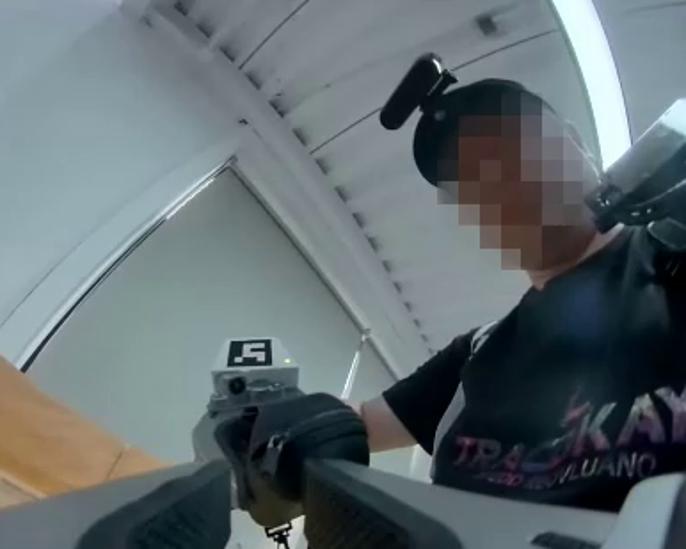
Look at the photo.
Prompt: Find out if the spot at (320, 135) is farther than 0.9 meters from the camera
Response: Yes

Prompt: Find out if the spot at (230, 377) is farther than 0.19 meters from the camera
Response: Yes

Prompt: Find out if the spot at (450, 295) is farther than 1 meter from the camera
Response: Yes

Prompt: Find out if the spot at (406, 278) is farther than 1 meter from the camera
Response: Yes

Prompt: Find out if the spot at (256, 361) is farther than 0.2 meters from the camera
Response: Yes

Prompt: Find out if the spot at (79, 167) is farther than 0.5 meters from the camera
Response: Yes

